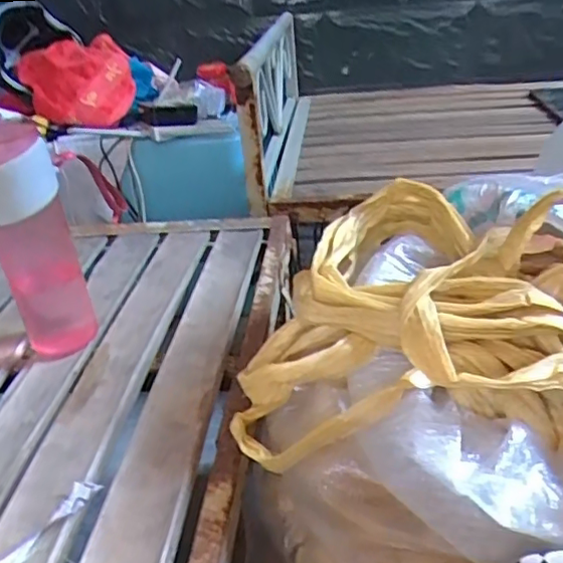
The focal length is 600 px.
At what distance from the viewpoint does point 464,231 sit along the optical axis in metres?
0.525

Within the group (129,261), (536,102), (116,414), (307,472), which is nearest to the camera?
(307,472)

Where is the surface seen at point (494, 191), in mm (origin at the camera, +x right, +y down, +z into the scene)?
(192, -81, 543)

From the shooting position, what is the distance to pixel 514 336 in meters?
0.413

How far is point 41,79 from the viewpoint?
1.273m

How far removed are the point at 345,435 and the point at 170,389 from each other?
0.192 meters

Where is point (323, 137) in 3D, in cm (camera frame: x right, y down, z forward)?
(8.9, -30.6, 127.2)

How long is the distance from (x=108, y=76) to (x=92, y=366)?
878 mm

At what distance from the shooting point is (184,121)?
1167mm

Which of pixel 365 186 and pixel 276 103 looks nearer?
pixel 365 186

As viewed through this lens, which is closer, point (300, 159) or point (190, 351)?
point (190, 351)

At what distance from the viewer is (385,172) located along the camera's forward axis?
1088 millimetres

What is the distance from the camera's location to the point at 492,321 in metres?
0.410

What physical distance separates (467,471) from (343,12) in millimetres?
1207

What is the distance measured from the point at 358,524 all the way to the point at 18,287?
0.381m

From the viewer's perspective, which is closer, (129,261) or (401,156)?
(129,261)

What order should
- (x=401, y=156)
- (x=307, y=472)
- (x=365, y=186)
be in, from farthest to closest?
(x=401, y=156) → (x=365, y=186) → (x=307, y=472)

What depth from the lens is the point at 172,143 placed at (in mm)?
1169

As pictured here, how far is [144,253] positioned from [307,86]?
0.958 meters

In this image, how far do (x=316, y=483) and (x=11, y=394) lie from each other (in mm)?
311

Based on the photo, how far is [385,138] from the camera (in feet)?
4.158

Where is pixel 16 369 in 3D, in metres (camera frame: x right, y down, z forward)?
(-0.268, 0.089, 0.607)

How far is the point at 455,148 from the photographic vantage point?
3.782 feet
